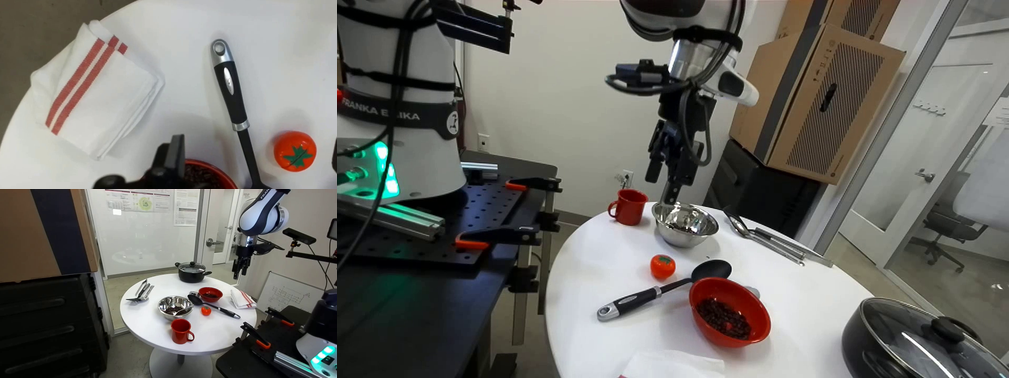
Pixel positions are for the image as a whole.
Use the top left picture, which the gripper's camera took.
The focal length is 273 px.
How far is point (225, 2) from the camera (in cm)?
37.3
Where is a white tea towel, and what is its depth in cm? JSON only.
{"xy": [108, 102], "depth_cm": 36.7}
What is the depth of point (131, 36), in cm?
39.0
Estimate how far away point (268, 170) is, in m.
0.431
